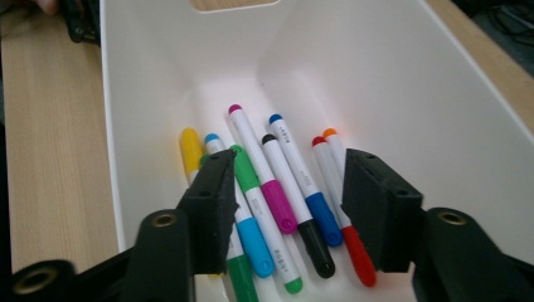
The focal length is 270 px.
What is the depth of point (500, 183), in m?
0.14
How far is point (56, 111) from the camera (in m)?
0.28
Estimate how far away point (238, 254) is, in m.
0.21
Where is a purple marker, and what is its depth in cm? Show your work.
Position in the image: (271, 188)
Endpoints: (233, 106), (291, 232)
Size in the image = √((291 - 233)² + (232 - 106)²) = 139 px
Real size ≈ 13.3 cm
Depth = focal length · real size / size in the image = 270 · 13.3 / 139 = 25.8 cm
